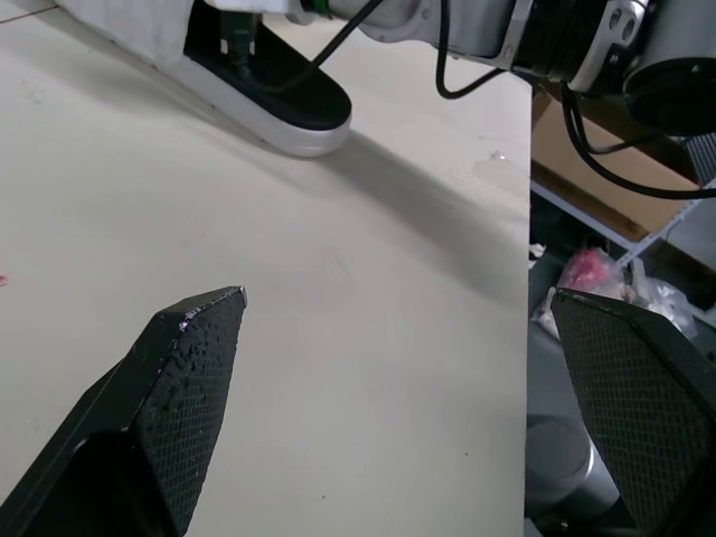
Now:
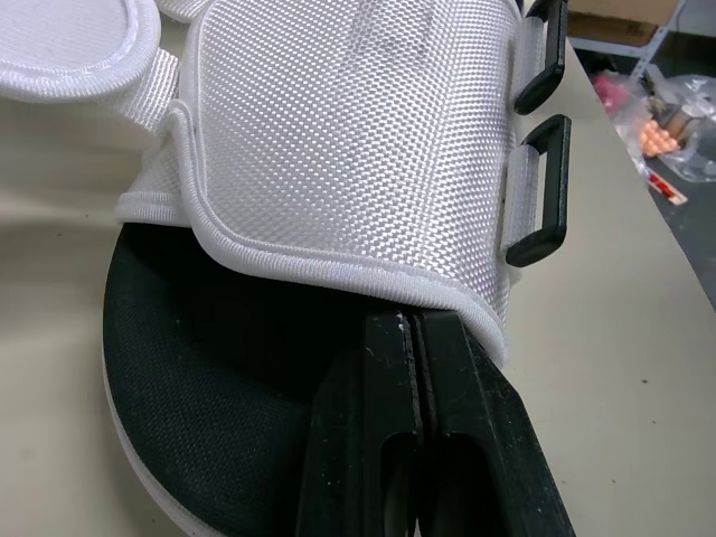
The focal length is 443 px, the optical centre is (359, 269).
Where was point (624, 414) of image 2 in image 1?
[453, 467]
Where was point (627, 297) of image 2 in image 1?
[488, 408]
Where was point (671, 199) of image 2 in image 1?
hidden
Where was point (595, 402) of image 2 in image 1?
[441, 454]
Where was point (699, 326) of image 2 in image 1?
[521, 441]
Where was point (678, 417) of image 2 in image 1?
[482, 481]
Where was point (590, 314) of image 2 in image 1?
[461, 408]
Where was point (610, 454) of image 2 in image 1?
[435, 483]
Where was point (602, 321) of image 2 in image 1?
[466, 415]
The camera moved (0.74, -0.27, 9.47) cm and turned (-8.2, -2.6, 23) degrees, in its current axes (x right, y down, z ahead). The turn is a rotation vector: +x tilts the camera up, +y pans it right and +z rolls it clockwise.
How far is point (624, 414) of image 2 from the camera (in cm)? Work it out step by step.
Match in image 1: (453, 467)
Lens distortion: small
Without the rotation = (453, 467) rotated by (8.2, 2.6, -23) degrees = (525, 345)
Parallax in x = 525 - 624 = -99 px
Pixels from centre = 525 - 359 = 166 px
Depth = (focal length · move right - pixels from centre · move ahead) / parallax = (443 · 0.74 - 166 · 9.47) / (-99) = (327.82 - 1572.02) / (-99) = -1244.2 / (-99) = 12.6 cm
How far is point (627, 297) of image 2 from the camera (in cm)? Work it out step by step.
Match in image 1: (488, 408)
Lens distortion: small
Without the rotation = (488, 408) rotated by (8.2, 2.6, -23) degrees = (538, 280)
Parallax in x = 538 - 627 = -89 px
Pixels from centre = 538 - 359 = 179 px
Depth = (focal length · move right - pixels from centre · move ahead) / parallax = (443 · 0.74 - 179 · 9.47) / (-89) = (327.82 - 1695.13) / (-89) = -1367.31 / (-89) = 15.4 cm
